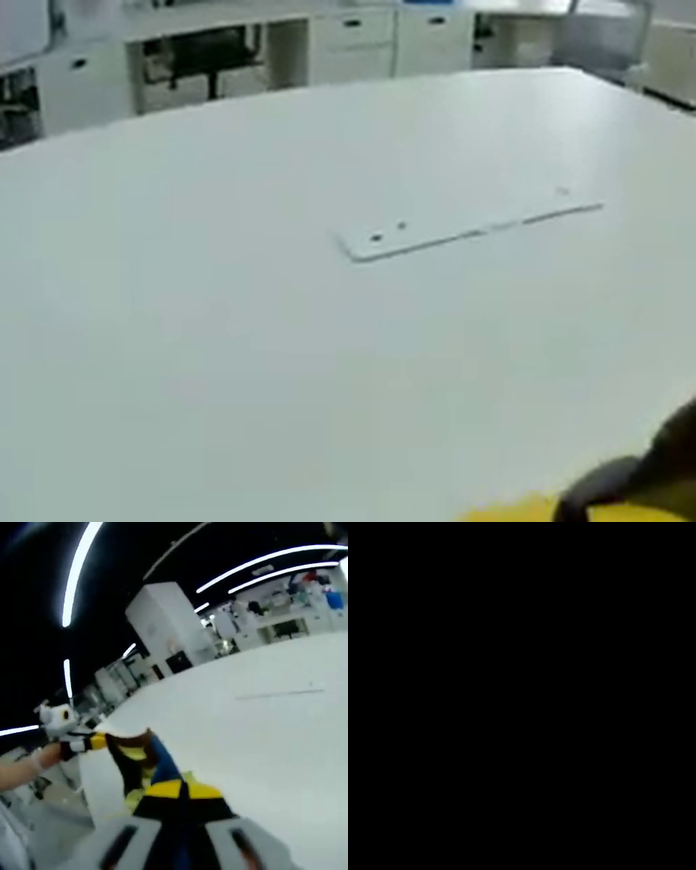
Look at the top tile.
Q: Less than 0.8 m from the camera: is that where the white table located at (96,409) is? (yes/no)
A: Yes
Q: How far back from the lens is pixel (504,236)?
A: About 0.518 m
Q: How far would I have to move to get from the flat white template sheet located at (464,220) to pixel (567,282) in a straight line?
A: About 0.138 m
